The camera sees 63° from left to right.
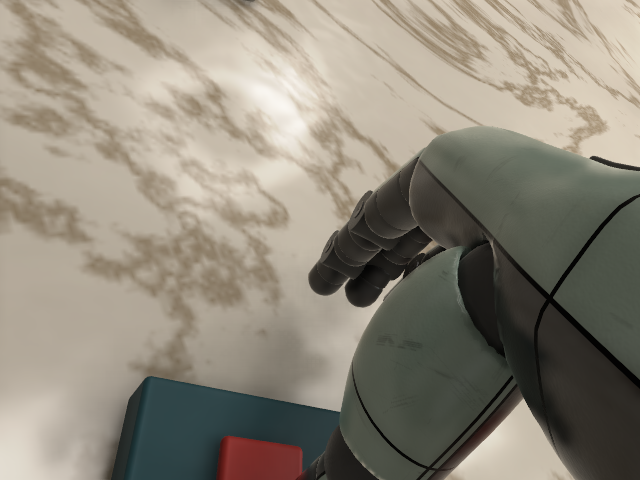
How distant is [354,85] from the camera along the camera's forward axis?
1.191 feet

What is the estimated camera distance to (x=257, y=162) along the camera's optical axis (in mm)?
274

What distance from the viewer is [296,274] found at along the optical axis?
0.25 meters

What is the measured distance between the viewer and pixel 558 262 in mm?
70

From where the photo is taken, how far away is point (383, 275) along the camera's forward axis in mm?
209

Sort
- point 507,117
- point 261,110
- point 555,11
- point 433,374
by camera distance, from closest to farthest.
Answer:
point 433,374, point 261,110, point 507,117, point 555,11

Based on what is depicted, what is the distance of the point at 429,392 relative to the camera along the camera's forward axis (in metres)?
0.09

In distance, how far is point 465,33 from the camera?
52.0cm

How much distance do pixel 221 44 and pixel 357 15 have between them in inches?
6.12

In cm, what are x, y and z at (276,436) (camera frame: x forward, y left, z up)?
(17.5, 1.5, -6.6)

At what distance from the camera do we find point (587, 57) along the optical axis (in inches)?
27.47

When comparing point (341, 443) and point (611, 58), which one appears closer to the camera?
point (341, 443)

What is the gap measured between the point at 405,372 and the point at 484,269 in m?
0.02

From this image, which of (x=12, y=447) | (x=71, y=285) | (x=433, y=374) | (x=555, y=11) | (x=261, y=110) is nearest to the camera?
(x=433, y=374)

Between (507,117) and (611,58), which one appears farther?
(611,58)

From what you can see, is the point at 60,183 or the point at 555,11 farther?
the point at 555,11

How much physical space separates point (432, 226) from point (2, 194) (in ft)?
0.54

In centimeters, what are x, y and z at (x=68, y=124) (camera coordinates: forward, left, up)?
(22.7, 10.9, 5.0)

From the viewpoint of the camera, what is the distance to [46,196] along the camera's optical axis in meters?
0.20

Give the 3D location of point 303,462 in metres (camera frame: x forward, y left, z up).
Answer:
(0.175, 0.006, -0.074)

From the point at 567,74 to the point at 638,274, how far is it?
642 millimetres

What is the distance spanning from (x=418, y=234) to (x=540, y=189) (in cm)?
11.1

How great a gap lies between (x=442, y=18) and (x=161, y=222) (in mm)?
400
